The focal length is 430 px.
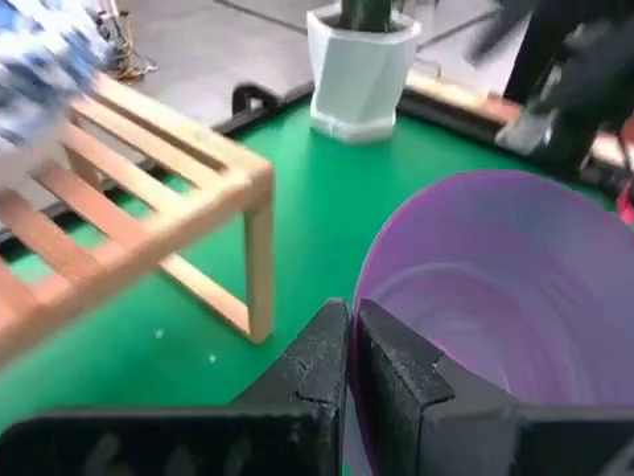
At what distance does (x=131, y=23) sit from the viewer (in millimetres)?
3311

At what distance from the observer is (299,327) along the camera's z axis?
0.37 metres

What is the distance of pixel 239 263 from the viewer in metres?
0.41

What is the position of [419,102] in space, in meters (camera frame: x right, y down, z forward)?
(0.165, -0.218, 0.693)

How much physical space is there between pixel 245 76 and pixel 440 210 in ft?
9.44

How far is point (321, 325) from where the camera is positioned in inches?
3.43

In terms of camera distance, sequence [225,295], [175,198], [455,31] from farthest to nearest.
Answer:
[455,31]
[225,295]
[175,198]

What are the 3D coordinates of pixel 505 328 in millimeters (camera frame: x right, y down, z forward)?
(69, 33, 156)

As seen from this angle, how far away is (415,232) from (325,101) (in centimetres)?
47.8

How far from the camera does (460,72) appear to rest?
2836 millimetres

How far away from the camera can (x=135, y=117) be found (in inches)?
10.93

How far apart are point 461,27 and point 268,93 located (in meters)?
3.48

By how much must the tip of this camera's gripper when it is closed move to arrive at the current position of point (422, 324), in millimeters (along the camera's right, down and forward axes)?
(27, 9, 35)

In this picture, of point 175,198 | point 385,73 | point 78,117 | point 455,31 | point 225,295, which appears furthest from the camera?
point 455,31

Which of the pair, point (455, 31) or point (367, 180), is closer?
point (367, 180)

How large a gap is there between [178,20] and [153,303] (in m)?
3.69

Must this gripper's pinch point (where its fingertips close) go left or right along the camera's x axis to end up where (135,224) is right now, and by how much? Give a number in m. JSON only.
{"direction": "left", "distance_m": 0.095}

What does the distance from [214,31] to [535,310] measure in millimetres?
3674

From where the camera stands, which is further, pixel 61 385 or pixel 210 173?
pixel 61 385

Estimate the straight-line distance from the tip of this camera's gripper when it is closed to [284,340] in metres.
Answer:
0.26

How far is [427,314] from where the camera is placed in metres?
0.15

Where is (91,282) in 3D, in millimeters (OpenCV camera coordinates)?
(-96, 19, 180)

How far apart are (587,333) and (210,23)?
3.85 m

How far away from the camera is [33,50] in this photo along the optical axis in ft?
0.57

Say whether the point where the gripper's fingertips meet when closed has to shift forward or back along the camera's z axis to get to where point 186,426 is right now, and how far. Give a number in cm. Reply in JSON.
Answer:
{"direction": "back", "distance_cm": 7.4}

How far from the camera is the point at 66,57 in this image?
0.607 ft

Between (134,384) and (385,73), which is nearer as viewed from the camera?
(134,384)
